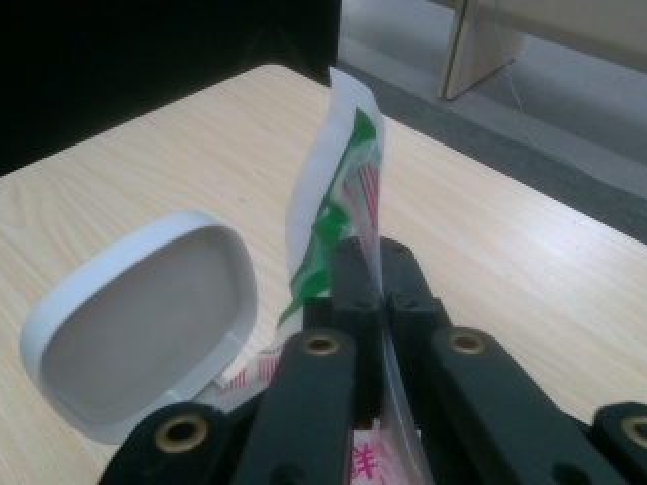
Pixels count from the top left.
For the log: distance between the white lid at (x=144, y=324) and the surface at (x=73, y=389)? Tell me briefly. It comes to 2.6 centimetres.
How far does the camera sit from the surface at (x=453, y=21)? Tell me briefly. Roughly 150.1 centimetres from the viewpoint.
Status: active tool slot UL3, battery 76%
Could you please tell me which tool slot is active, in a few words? Tool slot UL3
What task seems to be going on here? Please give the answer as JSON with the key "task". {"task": "picking up or moving a plastic packet with the gripper"}
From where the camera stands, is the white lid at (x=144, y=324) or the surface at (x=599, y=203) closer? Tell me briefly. Looks like the white lid at (x=144, y=324).
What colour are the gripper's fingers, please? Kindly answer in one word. Black
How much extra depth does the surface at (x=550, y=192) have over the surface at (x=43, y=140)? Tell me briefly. by 69.2 centimetres
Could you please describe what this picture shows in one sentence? A dark gripper holds a thin, crumpled plastic packet with green and pink printing above a light wooden table, beside a shallow white container or lid.
